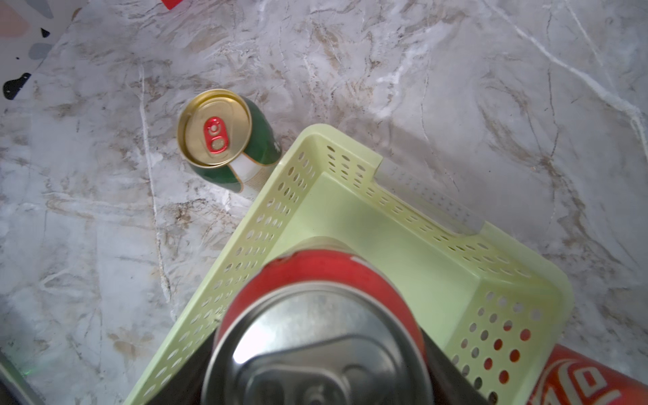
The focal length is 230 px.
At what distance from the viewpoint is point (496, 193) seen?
23.4 cm

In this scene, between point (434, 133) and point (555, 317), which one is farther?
point (434, 133)

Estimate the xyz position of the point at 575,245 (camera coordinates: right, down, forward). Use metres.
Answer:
(0.246, 0.040, 0.218)

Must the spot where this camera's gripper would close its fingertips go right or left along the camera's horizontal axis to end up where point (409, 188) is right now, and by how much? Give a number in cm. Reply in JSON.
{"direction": "right", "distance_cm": 6.5}

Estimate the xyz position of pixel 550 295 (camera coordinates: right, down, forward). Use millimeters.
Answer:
(153, 58, 150)

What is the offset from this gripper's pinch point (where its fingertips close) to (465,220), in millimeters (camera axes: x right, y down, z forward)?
(100, -39, 60)

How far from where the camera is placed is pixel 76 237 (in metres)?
0.28

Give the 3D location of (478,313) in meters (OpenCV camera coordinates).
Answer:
(0.141, 0.092, 0.201)

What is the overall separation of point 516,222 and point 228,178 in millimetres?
272

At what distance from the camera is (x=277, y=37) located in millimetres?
297

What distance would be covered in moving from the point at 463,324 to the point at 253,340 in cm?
22.6

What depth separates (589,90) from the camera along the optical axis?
0.24m

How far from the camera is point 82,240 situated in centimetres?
28.3

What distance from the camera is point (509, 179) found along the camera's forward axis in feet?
0.77

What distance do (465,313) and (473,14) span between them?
0.31 m

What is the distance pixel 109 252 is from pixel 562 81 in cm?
54.7

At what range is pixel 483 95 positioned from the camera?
25.2cm

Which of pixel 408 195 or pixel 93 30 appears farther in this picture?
pixel 93 30

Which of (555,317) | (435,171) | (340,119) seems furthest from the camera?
(340,119)

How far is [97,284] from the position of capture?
271mm

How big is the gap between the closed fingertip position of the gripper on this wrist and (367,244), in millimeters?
152

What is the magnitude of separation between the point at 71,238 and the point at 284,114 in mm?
304

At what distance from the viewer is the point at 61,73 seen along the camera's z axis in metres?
0.33

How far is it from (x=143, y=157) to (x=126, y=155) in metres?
0.03

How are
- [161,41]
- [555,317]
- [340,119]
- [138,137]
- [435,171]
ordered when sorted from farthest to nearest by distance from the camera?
[161,41]
[138,137]
[340,119]
[435,171]
[555,317]

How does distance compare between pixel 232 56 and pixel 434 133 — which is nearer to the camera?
pixel 434 133

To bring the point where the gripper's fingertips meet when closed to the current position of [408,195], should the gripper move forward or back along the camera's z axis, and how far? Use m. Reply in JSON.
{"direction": "forward", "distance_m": 0.078}
